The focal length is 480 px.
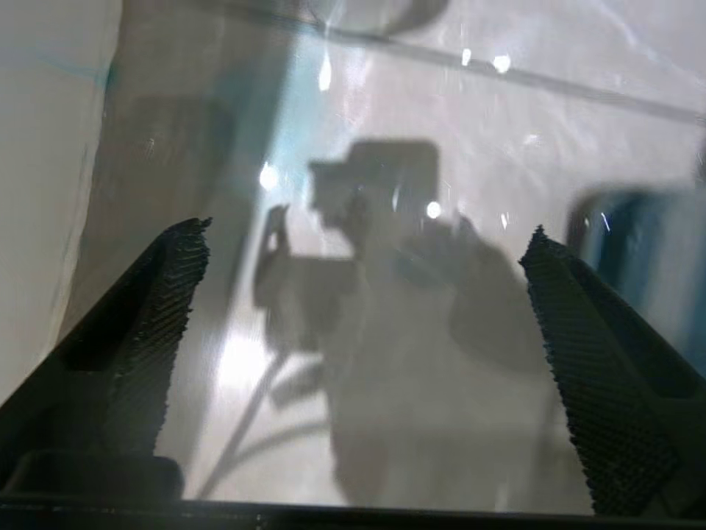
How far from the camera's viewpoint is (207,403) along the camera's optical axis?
246 millimetres

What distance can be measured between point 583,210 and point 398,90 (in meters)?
0.115

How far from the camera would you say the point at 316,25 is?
0.763 feet

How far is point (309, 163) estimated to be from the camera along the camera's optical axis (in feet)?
0.782

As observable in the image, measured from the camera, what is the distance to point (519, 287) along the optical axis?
0.832ft

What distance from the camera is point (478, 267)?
250mm

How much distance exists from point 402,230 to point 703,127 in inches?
6.47

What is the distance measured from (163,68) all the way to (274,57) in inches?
2.19

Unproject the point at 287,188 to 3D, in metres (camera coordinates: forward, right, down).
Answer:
(0.239, -0.034, -0.039)

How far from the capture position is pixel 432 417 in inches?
10.14

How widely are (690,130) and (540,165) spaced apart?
8.0cm

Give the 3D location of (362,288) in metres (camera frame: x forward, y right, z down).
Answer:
(0.246, 0.004, 0.012)

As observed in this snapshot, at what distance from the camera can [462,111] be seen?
0.242 meters

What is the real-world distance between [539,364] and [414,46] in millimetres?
178

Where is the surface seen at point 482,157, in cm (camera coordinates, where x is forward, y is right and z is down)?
(24.5, 6.5, -5.5)

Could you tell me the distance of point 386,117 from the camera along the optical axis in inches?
9.42

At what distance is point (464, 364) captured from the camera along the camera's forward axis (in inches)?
10.05

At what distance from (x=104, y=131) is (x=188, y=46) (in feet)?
0.196
